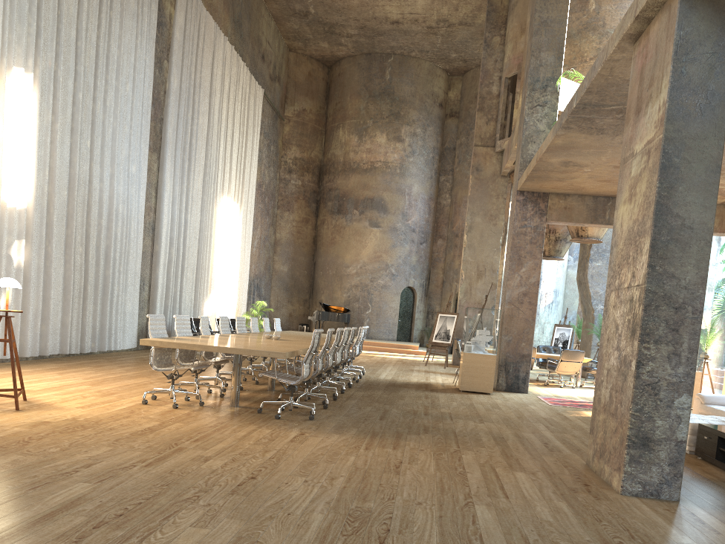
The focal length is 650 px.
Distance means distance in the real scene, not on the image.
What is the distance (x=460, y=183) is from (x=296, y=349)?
21.2 meters

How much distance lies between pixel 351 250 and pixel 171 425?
20749 millimetres

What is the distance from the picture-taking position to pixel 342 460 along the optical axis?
527 centimetres

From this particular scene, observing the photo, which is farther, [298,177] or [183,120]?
[298,177]

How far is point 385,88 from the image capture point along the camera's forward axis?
2698 cm

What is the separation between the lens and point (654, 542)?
3772 millimetres

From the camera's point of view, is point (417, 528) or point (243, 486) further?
point (243, 486)

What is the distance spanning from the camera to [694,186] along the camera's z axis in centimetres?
504

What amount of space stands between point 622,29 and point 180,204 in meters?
12.5

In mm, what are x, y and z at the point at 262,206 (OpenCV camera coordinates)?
(-3740, -2421, 24997)

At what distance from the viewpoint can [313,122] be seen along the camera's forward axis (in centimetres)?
2828

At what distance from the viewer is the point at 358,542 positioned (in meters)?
3.33

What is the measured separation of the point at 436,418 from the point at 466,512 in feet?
13.4

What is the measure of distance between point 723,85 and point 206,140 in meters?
15.1

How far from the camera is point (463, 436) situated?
6952 millimetres

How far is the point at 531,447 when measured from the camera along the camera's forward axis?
663 cm

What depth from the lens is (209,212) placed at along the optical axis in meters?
18.7

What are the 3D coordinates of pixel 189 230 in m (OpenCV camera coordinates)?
(-4.50, -1.07, 17.31)

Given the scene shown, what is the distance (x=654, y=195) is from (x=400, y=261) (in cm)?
2163

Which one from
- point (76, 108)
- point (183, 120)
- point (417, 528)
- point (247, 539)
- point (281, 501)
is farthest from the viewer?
point (183, 120)

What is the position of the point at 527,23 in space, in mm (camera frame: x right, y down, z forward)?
(4222, -6303, 17862)

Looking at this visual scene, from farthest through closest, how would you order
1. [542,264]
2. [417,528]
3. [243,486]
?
[542,264] > [243,486] > [417,528]
